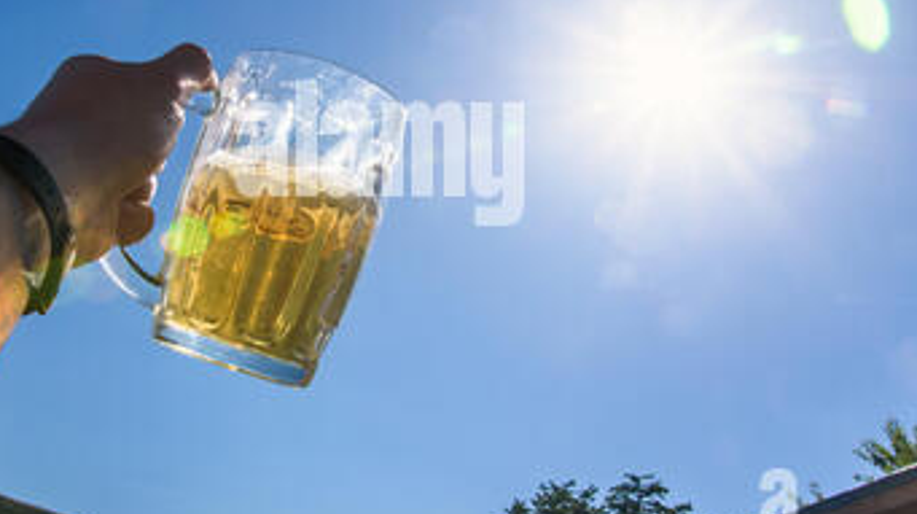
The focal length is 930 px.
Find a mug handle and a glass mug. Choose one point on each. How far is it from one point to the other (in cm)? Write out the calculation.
Mug handle: at (122, 254), depth: about 44.8 cm
Glass mug: at (272, 216), depth: about 47.1 cm
Difference across the image: about 7.2 cm
Depth difference = 47.1 - 44.8 = 2.3 cm
Total distance = sqrt(difference across the image^2 + depth difference^2) = sqrt(7.2^2 + 2.3^2) = 7.6 cm
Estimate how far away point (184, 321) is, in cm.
46.8
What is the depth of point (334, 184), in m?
0.484
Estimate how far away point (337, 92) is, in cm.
49.8
